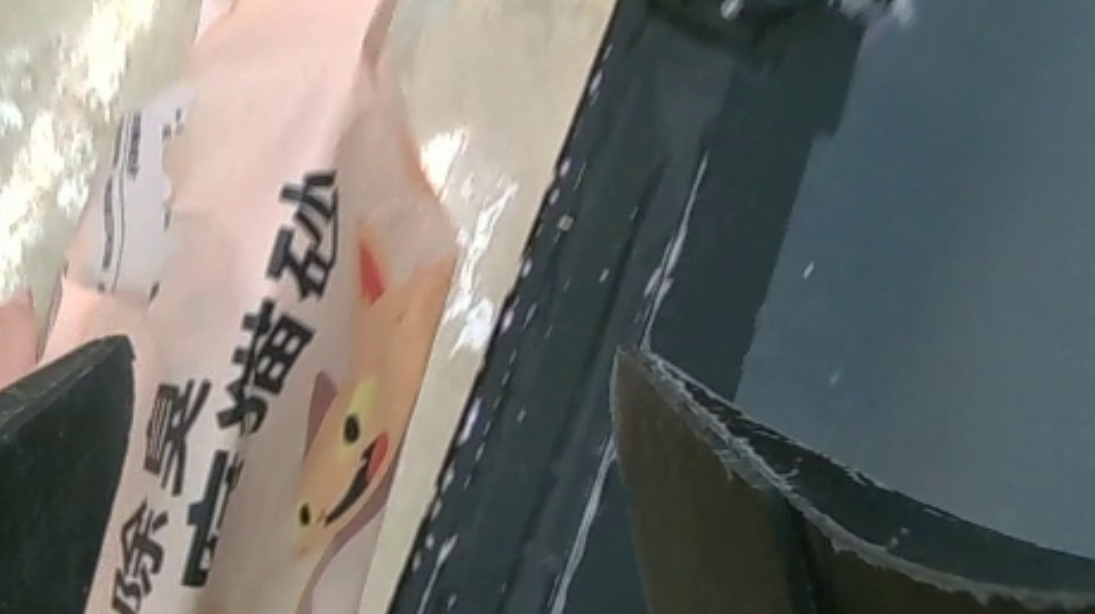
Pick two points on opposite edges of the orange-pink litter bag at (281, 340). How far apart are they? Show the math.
Real size ≈ 10.7 cm
Endpoints: (63, 281), (419, 378)
Size in the image = √((419 - 63)² + (378 - 281)²) = 369 px
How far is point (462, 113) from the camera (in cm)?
39.7
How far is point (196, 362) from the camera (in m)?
0.190
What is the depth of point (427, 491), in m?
0.368
